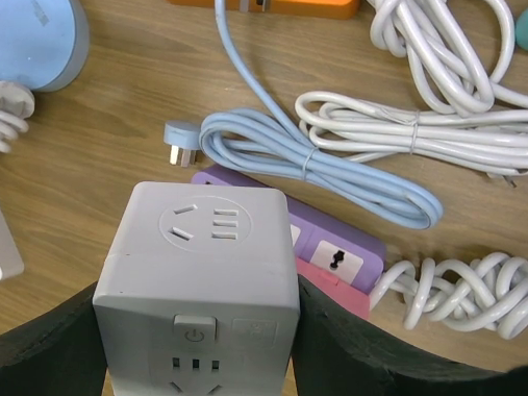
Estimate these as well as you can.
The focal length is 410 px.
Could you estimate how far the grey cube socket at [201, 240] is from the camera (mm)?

131 millimetres

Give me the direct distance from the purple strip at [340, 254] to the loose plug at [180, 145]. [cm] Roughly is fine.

15 centimetres

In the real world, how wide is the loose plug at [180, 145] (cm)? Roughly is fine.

3 centimetres

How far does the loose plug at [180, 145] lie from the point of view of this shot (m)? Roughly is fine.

0.33 metres

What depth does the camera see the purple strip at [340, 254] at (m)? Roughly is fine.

0.30 metres

